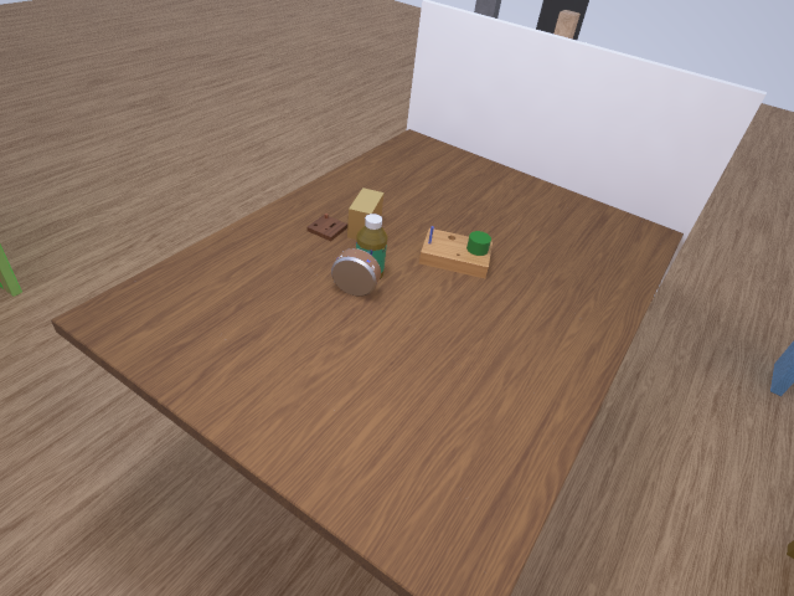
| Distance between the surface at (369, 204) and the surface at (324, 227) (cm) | 10.7 centimeters |
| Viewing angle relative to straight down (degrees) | 49° |
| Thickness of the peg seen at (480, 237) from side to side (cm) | 4.4 centimeters |
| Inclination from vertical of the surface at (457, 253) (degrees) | 88° |
